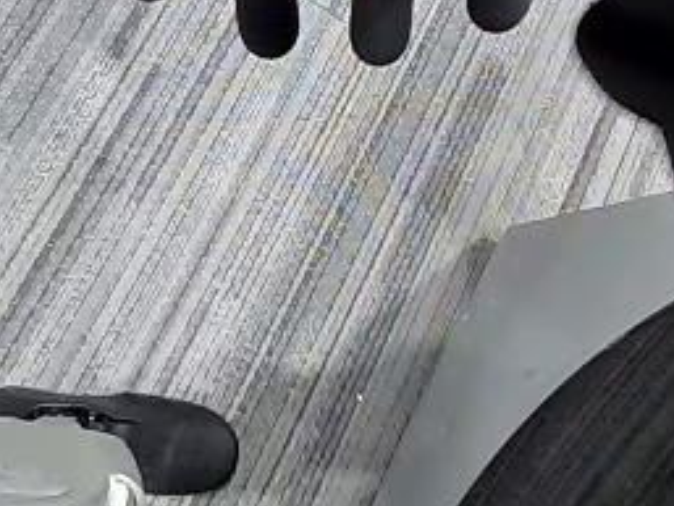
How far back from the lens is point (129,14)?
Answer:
59.4 cm
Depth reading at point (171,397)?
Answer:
60.3 cm
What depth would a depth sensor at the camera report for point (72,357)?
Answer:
58.4 cm
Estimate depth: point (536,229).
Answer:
59.6 cm
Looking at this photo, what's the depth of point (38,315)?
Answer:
57.7 cm
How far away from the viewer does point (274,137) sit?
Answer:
62.8 cm
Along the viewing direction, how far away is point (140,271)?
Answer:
59.7 cm
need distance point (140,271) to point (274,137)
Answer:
14.2 cm
